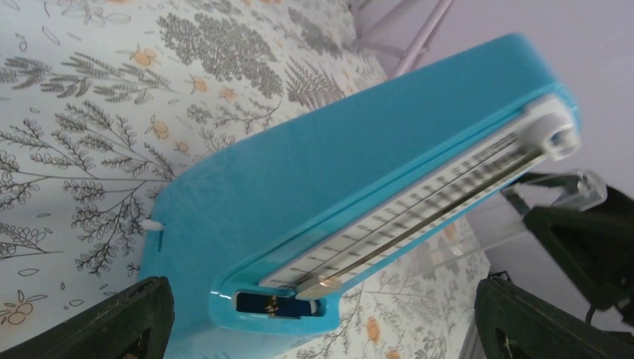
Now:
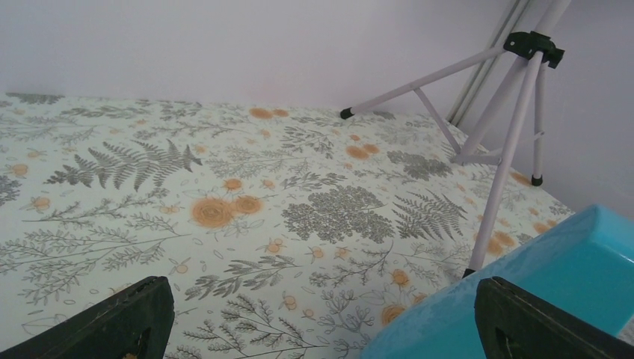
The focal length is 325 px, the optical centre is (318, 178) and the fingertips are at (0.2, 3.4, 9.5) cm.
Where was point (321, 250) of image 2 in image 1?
[205, 83]
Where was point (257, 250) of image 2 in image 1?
[118, 52]
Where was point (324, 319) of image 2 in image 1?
[200, 158]
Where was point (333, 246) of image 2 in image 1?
[218, 83]
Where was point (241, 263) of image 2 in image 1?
[92, 62]
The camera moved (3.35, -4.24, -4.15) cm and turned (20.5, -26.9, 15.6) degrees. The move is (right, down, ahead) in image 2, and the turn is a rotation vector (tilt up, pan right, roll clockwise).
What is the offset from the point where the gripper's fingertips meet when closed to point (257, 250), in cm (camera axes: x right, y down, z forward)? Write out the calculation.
Same point in image 1: (118, 52)
Lens distortion: small
Corrected for the turn = (118, 52) rotated by (-20.5, 26.9, -15.6) degrees = (289, 212)
Shift in y = 212 - 250 = -38 px
Pixels from centre = 212 - 178 = 34 px
Depth = (focal length · move down - pixels from centre · move ahead) / shift = (325 · (-4.24) - 34 · (-4.15)) / (-38) = (-1378 - (-141.1)) / (-38) = -1236.9 / (-38) = 32.6 cm
Right of the camera = (x - centre x) · depth / focal length = (257 - 318) · 32.6 / 325 = -6.1 cm
Down from the camera = (y - centre y) · depth / focal length = (250 - 178) · 32.6 / 325 = 7.2 cm
From the fingertips = (right, down, depth) - fingertips = (-6.1, 7.2, 32.6) - (0.2, 3.4, 9.5) = (-6.3, 3.8, 23.1) cm
Between the fingers? no
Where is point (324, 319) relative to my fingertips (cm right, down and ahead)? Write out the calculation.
Same point in image 1: (200, 158)
Lens distortion: small
Corrected for the turn = (200, 158) rotated by (-20.5, 26.9, -15.6) degrees = (371, 288)
Shift in x = 371 - 324 = 47 px
Pixels from centre = 371 - 318 = 53 px
Depth = (focal length · move right - pixels from centre · move ahead) / shift = (325 · 3.35 - 53 · (-4.15)) / 47 = (1088.75 - (-219.95)) / 47 = 1308.7 / 47 = 27.8 cm
Right of the camera = (x - centre x) · depth / focal length = (324 - 318) · 27.8 / 325 = 0.5 cm
Down from the camera = (y - centre y) · depth / focal length = (319 - 178) · 27.8 / 325 = 12.1 cm
From the fingertips = (right, down, depth) - fingertips = (0.5, 12.1, 27.8) - (0.2, 3.4, 9.5) = (0.3, 8.7, 18.3) cm
Between the fingers? no
